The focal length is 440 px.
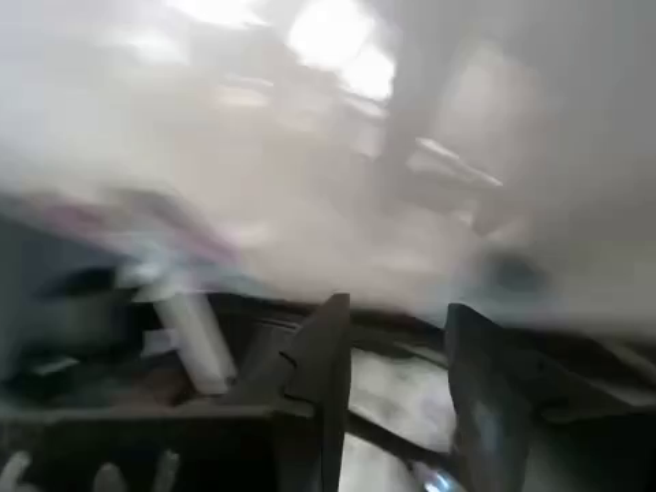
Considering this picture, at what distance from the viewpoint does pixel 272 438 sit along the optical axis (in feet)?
0.134

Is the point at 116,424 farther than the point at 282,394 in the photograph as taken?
No

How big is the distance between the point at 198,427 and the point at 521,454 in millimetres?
54

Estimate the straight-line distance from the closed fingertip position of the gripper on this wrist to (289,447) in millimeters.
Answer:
61

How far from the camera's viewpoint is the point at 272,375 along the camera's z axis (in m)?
0.068

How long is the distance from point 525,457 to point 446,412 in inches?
3.46

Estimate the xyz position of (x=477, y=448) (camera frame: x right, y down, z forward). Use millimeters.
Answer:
(29, 39, 83)

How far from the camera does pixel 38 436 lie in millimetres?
36

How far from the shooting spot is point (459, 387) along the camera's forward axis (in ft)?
0.296

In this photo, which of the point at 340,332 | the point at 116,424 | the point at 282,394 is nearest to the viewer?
the point at 116,424

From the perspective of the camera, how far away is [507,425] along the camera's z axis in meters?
0.070

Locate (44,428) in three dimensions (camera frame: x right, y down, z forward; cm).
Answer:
(-2.2, 1.4, 3.5)

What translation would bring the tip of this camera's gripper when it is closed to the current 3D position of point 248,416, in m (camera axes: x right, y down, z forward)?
(-0.024, -0.005, -0.072)

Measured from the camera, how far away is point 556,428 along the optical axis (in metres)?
0.056

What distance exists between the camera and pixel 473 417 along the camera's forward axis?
0.083 meters

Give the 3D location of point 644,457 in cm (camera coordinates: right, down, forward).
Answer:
(3.2, 2.1, 4.2)

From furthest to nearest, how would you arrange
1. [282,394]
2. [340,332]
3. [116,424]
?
[340,332]
[282,394]
[116,424]

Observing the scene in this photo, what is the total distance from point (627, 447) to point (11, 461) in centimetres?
5.8

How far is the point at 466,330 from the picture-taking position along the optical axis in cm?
8.7

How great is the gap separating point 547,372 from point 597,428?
0.056ft

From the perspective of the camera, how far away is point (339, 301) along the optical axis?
104 millimetres

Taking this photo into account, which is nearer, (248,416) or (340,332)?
(248,416)
